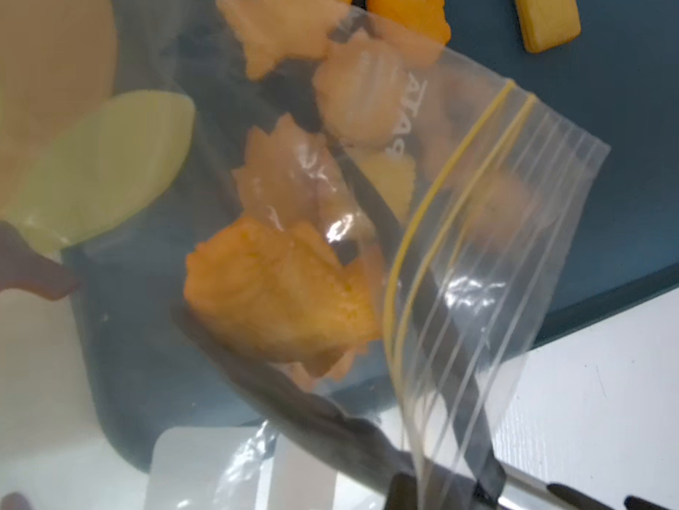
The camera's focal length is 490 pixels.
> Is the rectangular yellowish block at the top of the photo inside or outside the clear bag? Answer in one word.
Outside
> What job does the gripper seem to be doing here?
Bagging small orange pieces
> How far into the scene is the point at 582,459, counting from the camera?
27.4 cm.
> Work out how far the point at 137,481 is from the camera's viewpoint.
18.1 cm.
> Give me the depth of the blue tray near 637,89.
25.9 cm.
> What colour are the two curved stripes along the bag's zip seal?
Yellow-orange
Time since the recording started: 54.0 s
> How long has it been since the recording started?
54.0 seconds
